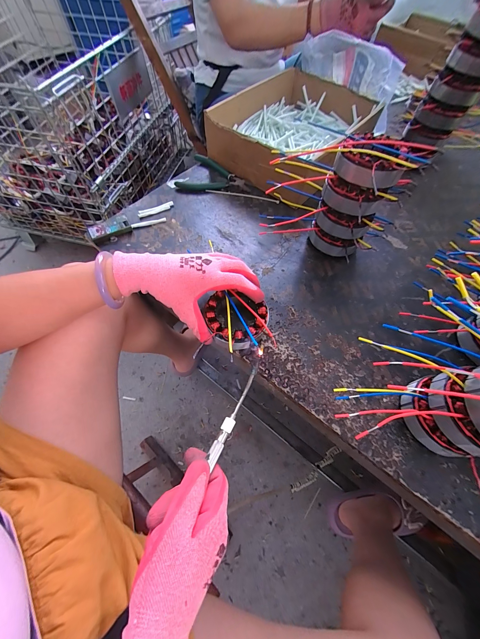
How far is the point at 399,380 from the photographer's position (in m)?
0.333

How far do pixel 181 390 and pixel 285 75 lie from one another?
91.5 cm

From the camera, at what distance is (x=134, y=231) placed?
1.446 ft

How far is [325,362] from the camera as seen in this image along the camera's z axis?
34.2 centimetres

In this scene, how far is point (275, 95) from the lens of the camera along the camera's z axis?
573mm

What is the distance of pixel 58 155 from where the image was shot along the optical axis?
3.081 feet

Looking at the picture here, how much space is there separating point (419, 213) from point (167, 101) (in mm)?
1136

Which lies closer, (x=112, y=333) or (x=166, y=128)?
(x=112, y=333)

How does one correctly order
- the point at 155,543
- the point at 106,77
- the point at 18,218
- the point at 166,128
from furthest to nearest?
the point at 166,128 → the point at 18,218 → the point at 106,77 → the point at 155,543

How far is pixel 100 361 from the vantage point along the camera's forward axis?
35.2 cm

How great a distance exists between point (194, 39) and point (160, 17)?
0.125 m

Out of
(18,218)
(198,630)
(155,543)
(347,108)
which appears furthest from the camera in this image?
(18,218)

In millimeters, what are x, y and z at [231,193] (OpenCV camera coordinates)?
(-16, -255, 498)

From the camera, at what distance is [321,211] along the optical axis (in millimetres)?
384

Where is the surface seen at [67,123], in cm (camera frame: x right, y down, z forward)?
(-47.9, -54.7, 68.9)

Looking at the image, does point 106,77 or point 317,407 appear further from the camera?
point 106,77

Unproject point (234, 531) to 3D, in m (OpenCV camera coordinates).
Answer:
(-0.014, 0.579, 0.675)

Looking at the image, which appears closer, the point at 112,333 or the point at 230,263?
the point at 230,263

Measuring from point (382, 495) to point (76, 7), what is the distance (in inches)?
77.92

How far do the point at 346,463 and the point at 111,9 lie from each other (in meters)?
1.875

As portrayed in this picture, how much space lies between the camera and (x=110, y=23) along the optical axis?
3.333 ft

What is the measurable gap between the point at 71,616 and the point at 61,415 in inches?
7.59

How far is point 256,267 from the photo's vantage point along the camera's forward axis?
0.414 meters
